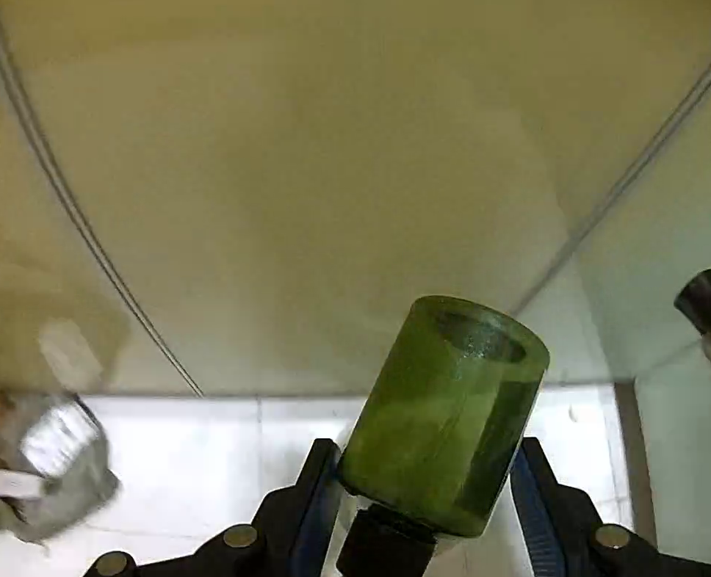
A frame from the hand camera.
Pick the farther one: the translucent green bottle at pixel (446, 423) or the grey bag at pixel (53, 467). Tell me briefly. The grey bag, I'd say.
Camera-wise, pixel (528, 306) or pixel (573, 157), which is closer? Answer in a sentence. Pixel (573, 157) is closer to the camera.
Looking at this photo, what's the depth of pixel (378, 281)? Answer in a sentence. That's 380 mm.
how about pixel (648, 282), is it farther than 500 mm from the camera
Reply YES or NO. NO
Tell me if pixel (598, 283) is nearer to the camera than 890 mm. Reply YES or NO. YES
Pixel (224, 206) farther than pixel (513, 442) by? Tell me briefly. by 184 mm
